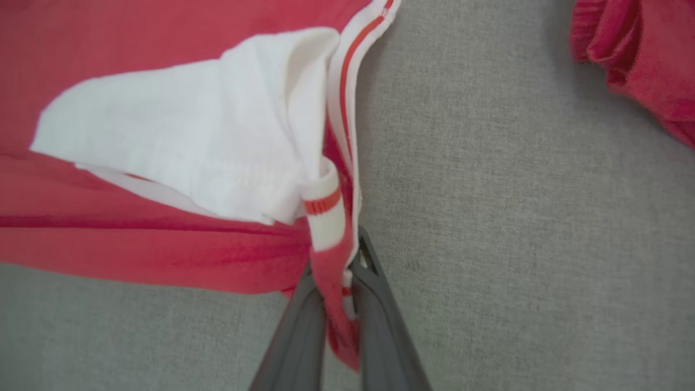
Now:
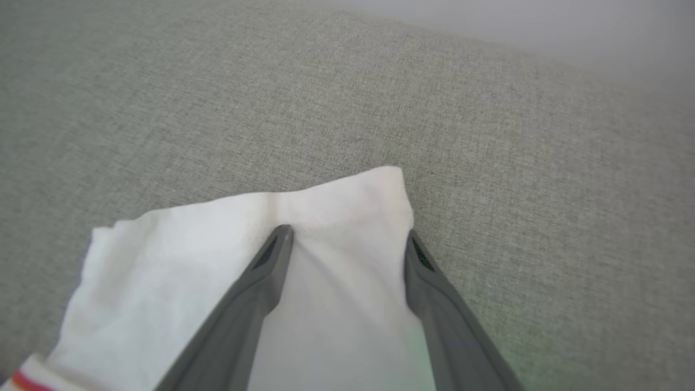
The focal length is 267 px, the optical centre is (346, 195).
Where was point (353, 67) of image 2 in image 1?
out of view
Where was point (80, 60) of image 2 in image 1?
out of view
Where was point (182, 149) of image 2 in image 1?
out of view
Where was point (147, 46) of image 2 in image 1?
out of view
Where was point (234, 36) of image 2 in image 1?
out of view
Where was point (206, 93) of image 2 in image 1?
out of view
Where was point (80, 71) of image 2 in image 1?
out of view
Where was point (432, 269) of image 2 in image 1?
on the gripper
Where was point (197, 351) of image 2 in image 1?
on the gripper
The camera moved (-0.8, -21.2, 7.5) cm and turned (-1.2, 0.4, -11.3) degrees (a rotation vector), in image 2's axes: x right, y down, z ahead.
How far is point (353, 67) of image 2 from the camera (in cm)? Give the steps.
Same point in image 1: out of view, so can't triangulate
Depth by eye ~ 13.6 cm
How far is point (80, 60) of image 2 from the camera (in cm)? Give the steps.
Same point in image 1: out of view, so can't triangulate
Depth by eye ~ 15.4 cm
